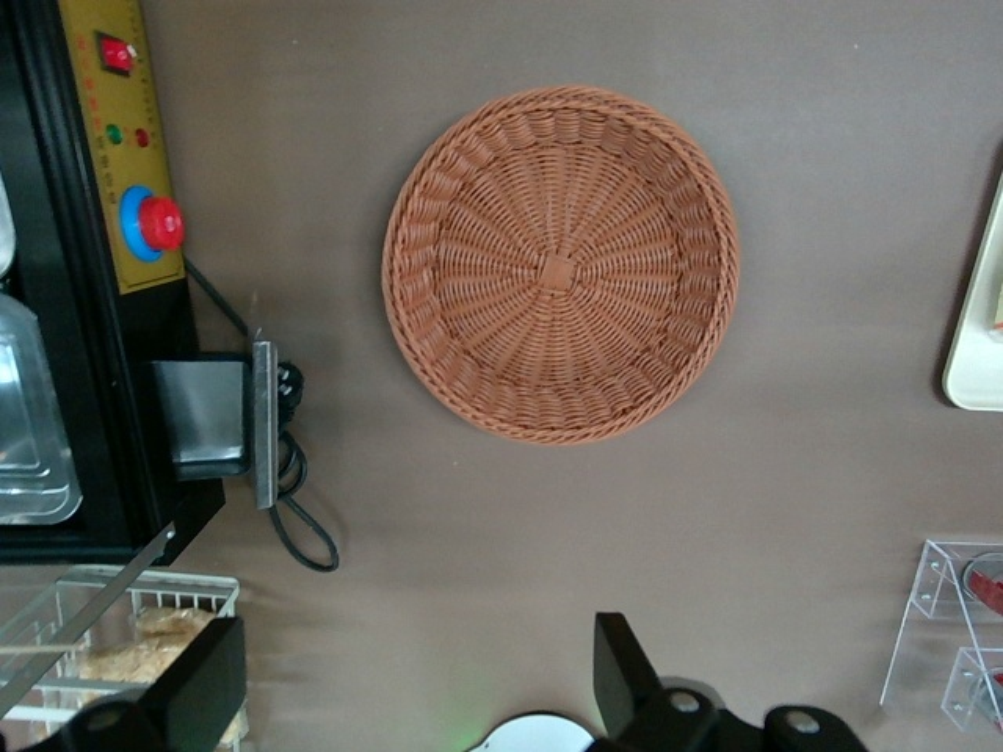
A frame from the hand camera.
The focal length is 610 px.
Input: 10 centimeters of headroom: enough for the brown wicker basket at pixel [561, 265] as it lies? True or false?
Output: True
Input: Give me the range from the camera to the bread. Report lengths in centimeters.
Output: 63.4 centimeters
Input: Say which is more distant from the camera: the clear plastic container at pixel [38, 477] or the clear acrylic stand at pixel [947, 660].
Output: The clear acrylic stand
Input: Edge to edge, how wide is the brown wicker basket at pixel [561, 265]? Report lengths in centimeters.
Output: 28.8 centimeters
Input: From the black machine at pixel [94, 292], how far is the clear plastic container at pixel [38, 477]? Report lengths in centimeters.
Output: 15.5 centimeters
